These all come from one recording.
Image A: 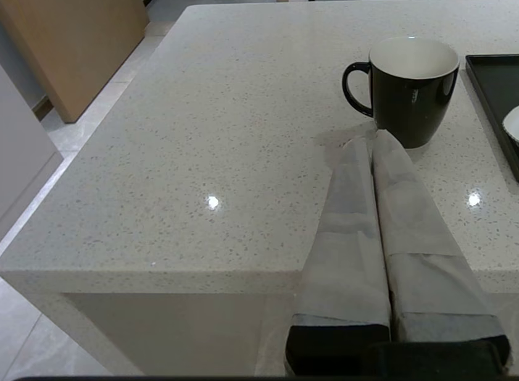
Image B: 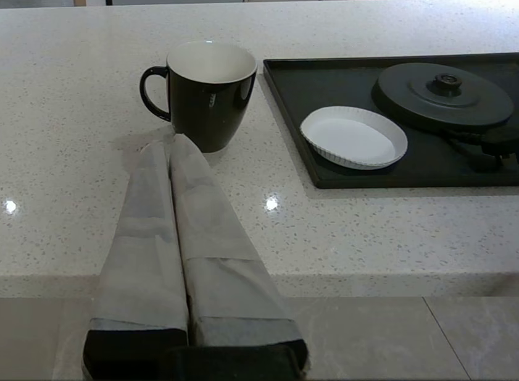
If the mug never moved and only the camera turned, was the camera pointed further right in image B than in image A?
yes
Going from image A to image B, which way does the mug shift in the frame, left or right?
left
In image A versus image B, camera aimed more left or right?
left
